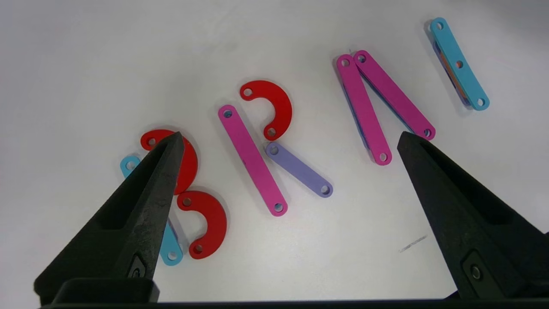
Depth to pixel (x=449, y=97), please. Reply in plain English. Depth: 32.6 cm.
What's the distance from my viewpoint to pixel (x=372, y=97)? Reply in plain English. Estimated at 31.8 cm.
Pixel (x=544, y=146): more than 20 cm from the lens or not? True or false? True.
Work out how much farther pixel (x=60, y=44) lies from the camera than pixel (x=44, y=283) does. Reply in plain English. The gap is 23.0 cm.
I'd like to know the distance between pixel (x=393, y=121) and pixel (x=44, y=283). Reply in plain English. Approximately 32.7 cm.
